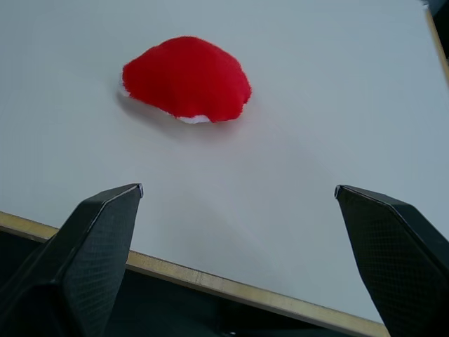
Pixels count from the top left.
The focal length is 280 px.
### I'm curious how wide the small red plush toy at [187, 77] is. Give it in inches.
2in.

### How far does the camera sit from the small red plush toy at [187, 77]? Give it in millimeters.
185mm.

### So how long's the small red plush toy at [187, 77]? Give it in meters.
0.08m.

